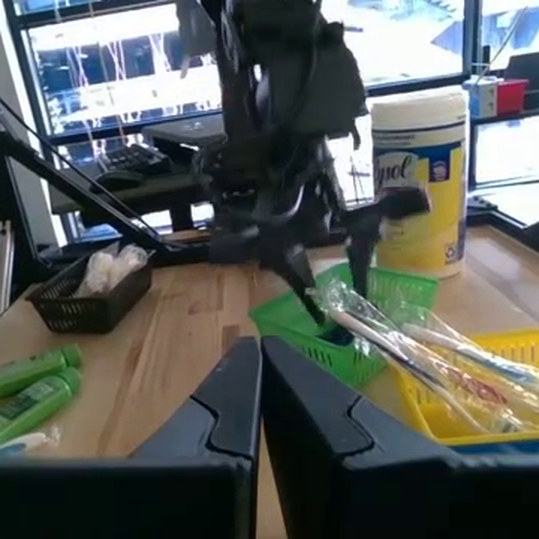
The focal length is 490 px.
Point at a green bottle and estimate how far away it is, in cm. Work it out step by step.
Pixel: (18, 416)
Edge pixels: (19, 392), (40, 423)
Size in pixels = √((40 - 19)² + (423 - 392)²) = 37 px
Physical size ≈ 3.4 cm
Depth = focal length · physical size / size in pixels = 490 · 3.4 / 37 = 45.0 cm
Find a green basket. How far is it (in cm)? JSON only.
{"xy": [348, 364], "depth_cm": 38.0}
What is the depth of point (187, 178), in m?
1.11
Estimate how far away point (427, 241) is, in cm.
56.6
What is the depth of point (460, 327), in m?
0.48
